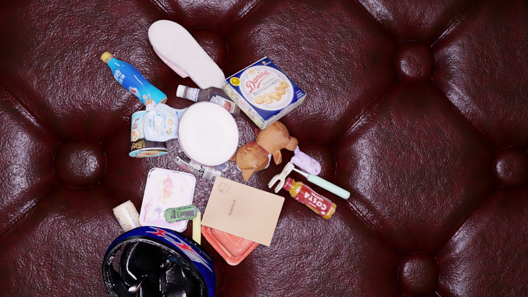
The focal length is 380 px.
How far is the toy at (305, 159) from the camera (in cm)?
118.2
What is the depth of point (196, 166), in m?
1.098
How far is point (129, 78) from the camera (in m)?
1.082
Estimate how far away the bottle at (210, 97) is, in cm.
113.9
